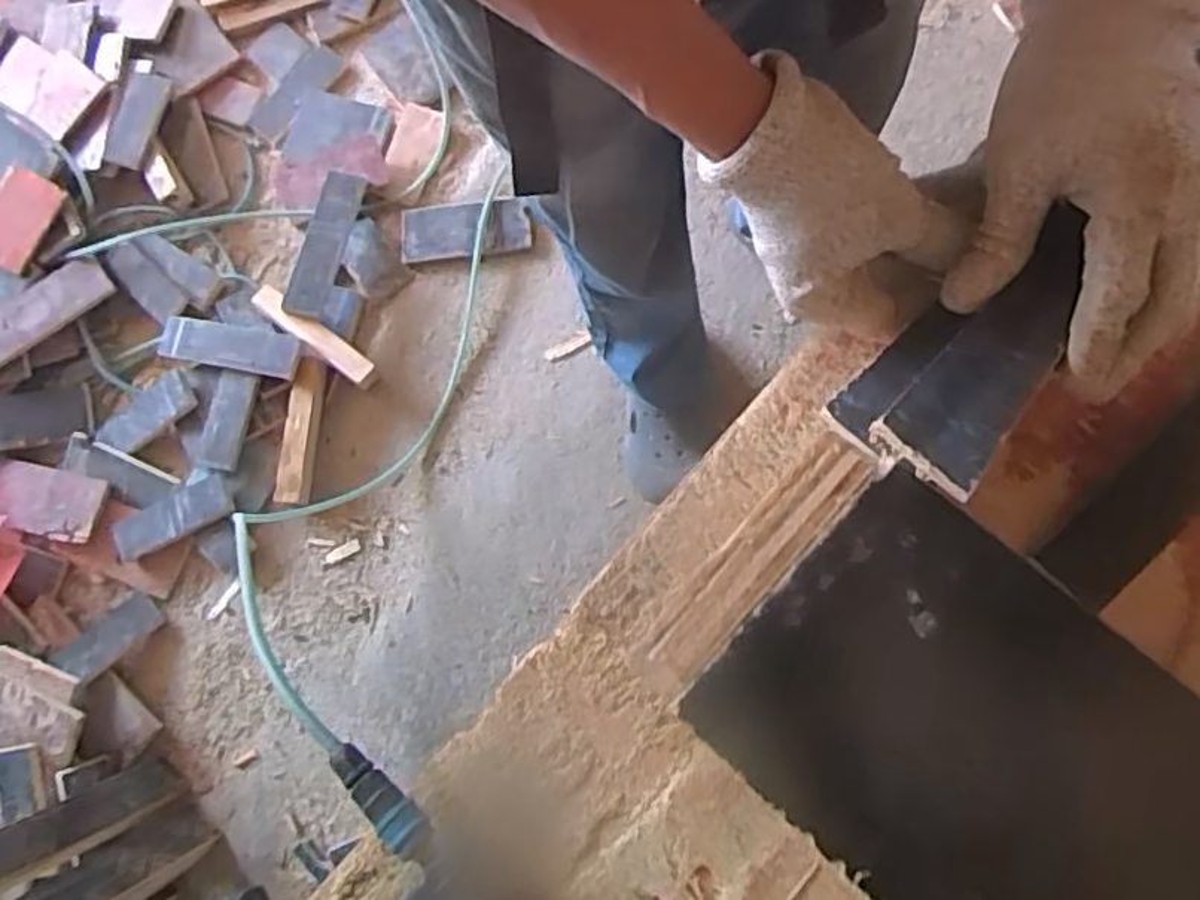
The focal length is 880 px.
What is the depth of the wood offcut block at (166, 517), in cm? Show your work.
Edge pixels: (114, 545), (232, 487)
True size ≈ 18.7 cm
Size in the image = √((232 - 114)² + (545 - 487)²) = 131 px
Depth = focal length × true size / size in the image = 880 × 18.7 / 131 = 125.6 cm
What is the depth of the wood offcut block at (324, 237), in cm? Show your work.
Edge pixels: (346, 173), (300, 317)
True size ≈ 22.1 cm
Size in the image = √((346 - 300)² + (317 - 173)²) = 151 px
Depth = focal length × true size / size in the image = 880 × 22.1 / 151 = 128.8 cm
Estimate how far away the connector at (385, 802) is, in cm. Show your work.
Edge pixels: (341, 747), (423, 859)
True size ≈ 8.2 cm
Size in the image = √((423 - 341)² + (859 - 747)²) = 139 px
Depth = focal length × true size / size in the image = 880 × 8.2 / 139 = 51.9 cm
